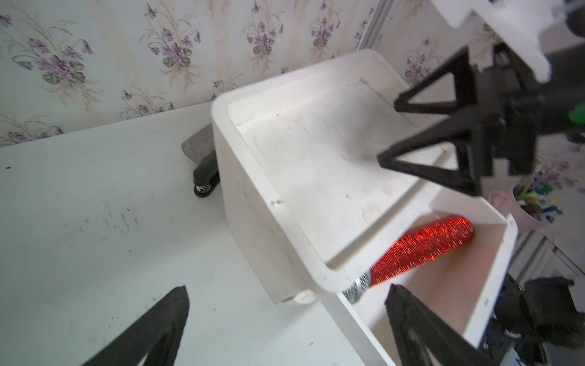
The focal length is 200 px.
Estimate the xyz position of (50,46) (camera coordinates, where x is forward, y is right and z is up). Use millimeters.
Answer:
(369, -430, 227)

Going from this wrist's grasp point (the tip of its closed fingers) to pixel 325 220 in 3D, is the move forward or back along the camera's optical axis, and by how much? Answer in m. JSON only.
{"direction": "forward", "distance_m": 0.101}

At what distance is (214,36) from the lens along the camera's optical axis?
506 mm

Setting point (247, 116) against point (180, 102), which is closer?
point (247, 116)

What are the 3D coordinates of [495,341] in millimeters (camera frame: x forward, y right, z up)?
(393, 397, -289)

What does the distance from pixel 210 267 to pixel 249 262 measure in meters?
0.071

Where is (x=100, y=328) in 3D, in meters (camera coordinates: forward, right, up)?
(0.306, -0.282, -0.206)

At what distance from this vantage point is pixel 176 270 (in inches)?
14.28

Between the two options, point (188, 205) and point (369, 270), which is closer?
point (369, 270)

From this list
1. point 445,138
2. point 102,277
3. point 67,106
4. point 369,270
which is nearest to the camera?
point 445,138

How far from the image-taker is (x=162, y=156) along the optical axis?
468 mm

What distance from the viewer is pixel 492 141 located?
5.31 inches

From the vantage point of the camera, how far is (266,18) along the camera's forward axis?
543mm

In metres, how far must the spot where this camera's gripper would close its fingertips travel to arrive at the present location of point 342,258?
0.096

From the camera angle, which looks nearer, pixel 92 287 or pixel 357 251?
pixel 357 251

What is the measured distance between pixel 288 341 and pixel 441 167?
338 millimetres

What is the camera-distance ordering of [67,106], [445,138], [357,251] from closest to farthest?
[445,138]
[357,251]
[67,106]

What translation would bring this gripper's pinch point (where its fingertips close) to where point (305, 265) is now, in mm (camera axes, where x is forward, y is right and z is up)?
(63, 12, -11)

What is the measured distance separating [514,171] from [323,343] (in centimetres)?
35.3

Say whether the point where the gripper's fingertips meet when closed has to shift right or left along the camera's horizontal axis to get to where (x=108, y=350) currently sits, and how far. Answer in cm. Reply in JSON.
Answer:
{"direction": "left", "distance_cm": 5.3}

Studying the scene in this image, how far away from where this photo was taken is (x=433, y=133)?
0.156m

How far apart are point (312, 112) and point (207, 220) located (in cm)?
29.2

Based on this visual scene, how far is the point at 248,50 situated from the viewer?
57.5cm

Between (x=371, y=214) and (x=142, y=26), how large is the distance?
21.50 inches

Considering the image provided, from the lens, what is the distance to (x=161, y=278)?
0.352 m

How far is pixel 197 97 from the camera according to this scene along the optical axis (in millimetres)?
586

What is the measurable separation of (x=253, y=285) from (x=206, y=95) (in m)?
0.500
